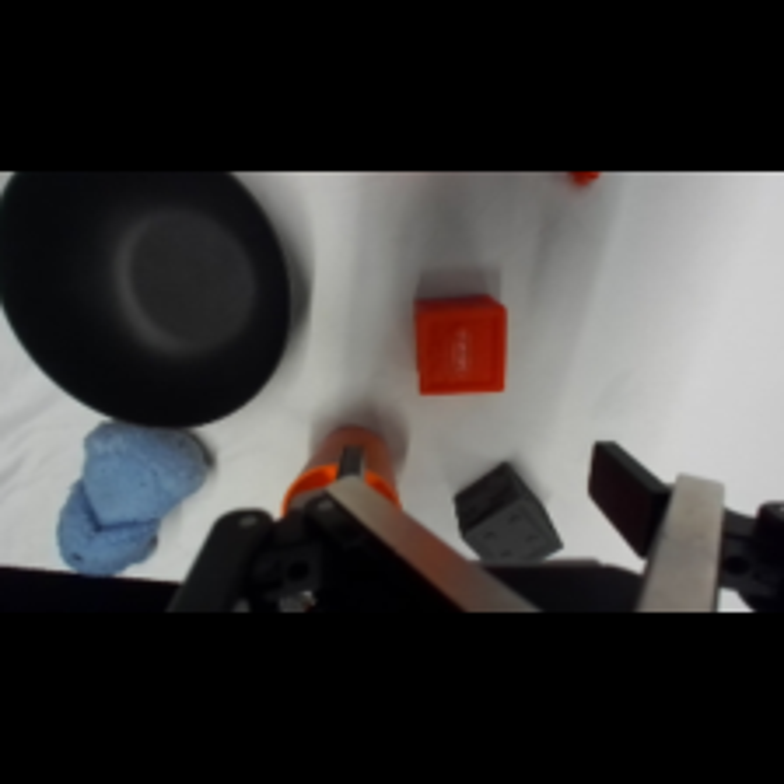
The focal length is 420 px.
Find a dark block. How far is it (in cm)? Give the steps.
Position in the image: (502, 519)
Opposite edges: (473, 546), (537, 503)
Size in the image = √((537 - 473)² + (546 - 503)²) = 77 px
Actual size ≈ 6.0 cm
Distance from the camera = focal length · actual size / size in the image = 420 · 6.0 / 77 = 32.7 cm
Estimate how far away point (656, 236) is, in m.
0.298
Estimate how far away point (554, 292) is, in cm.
31.0
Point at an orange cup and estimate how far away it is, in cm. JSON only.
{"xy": [358, 435], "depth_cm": 33.1}
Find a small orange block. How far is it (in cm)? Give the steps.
Position in the image: (460, 344)
Opposite edges: (418, 346), (505, 346)
Size in the image = 505 - 418 = 87 px
Actual size ≈ 5.7 cm
Distance from the camera = focal length · actual size / size in the image = 420 · 5.7 / 87 = 27.5 cm
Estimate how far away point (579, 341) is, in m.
0.322
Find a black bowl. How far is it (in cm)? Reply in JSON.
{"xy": [152, 299], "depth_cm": 31.2}
